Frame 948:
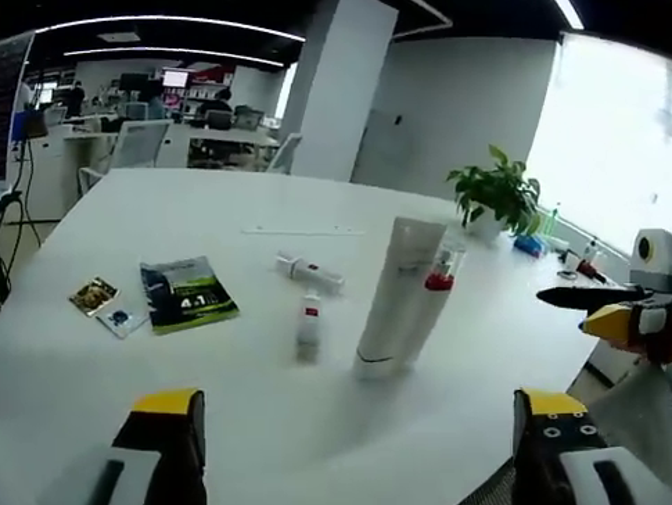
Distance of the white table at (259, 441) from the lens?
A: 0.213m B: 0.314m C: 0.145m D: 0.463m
A: 0.213m
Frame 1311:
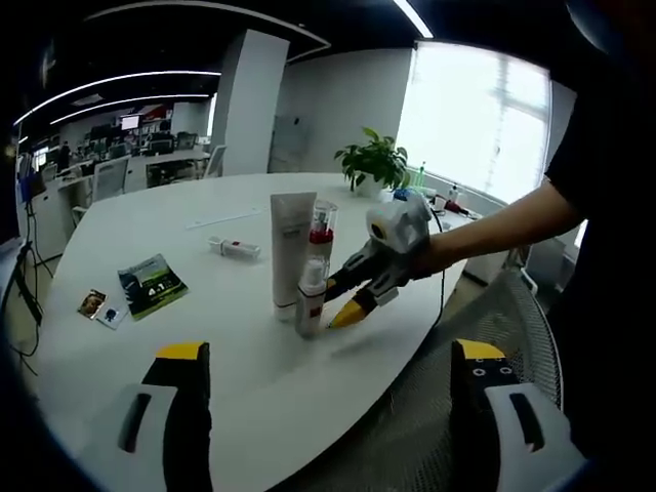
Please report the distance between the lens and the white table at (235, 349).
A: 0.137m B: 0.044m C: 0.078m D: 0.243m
D: 0.243m
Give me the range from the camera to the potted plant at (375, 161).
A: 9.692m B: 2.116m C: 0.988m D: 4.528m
C: 0.988m
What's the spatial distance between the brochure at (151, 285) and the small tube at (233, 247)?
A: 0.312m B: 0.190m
B: 0.190m
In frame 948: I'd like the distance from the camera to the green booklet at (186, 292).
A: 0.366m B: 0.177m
A: 0.366m
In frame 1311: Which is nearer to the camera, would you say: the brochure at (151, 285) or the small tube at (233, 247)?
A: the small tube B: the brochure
B: the brochure
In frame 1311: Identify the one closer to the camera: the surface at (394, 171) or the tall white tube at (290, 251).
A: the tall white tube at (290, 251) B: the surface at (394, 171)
A: the tall white tube at (290, 251)
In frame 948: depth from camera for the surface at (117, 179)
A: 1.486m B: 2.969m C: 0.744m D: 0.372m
C: 0.744m
